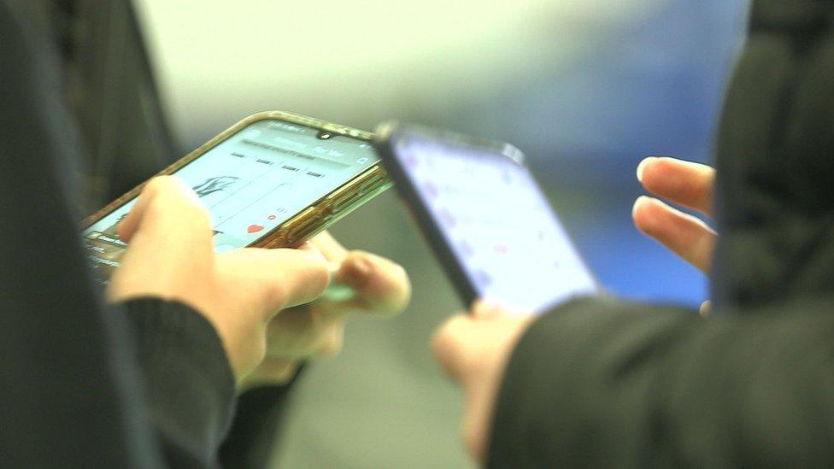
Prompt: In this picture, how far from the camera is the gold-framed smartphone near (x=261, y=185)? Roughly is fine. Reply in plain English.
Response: Roughly 71 cm from the viewpoint.

